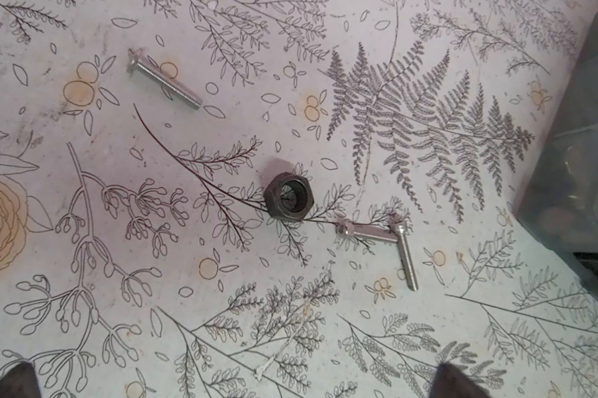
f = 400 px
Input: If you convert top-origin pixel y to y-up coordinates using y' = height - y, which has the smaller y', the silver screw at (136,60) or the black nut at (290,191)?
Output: the black nut
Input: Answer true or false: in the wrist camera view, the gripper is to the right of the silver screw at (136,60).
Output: true
